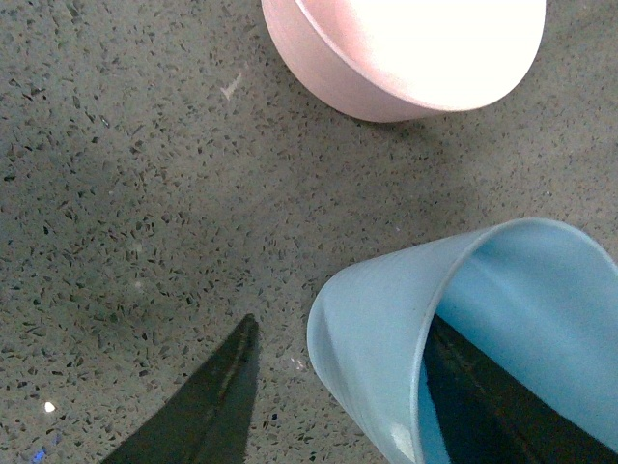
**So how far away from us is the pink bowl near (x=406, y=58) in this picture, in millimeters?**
179mm

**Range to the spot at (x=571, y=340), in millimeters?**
112mm

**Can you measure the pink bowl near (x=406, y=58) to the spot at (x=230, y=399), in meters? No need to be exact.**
0.17m

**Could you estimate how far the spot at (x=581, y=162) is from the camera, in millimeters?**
231mm

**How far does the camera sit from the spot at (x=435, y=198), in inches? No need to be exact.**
7in

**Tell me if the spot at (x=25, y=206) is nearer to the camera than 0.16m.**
Yes

